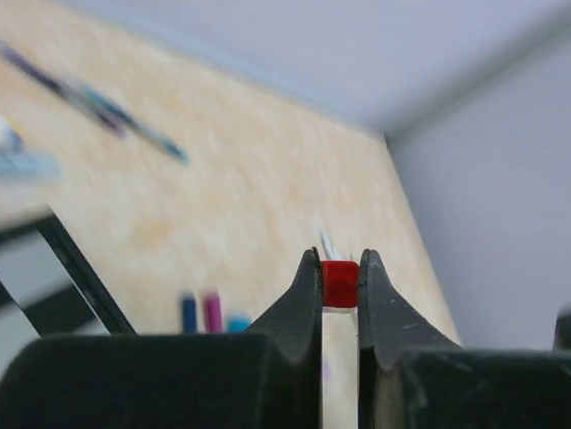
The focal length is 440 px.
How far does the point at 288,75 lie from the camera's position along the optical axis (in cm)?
68.9

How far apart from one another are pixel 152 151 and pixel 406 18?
42.3 centimetres

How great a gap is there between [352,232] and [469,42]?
15.55 inches

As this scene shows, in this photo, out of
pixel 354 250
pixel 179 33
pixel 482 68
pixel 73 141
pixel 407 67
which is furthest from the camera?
pixel 482 68

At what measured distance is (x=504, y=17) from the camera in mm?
681

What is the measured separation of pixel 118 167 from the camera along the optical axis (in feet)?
1.44

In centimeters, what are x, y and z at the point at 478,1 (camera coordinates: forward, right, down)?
(63.4, 29.8, -32.9)

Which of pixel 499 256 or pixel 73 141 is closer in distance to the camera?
pixel 73 141

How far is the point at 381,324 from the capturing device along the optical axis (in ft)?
0.28

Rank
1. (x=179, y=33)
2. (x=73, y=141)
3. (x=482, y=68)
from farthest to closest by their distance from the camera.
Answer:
(x=482, y=68) → (x=179, y=33) → (x=73, y=141)

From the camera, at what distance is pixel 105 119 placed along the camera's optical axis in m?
0.45

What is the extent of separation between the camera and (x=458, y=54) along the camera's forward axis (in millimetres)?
741

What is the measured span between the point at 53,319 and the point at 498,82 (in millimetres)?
805

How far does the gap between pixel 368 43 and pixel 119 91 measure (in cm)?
37.9

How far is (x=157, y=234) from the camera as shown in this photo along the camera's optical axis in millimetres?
433

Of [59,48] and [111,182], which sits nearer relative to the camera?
[111,182]

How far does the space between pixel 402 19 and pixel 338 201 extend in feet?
0.95

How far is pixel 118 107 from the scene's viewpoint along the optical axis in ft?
1.52

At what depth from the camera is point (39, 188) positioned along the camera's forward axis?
380 millimetres

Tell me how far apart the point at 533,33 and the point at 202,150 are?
24.92 inches

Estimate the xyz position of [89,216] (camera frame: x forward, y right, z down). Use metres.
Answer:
(0.397, -0.164, 0.001)

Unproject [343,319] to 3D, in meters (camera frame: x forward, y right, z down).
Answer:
(0.558, 0.075, 0.133)

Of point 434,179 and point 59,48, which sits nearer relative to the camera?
point 59,48
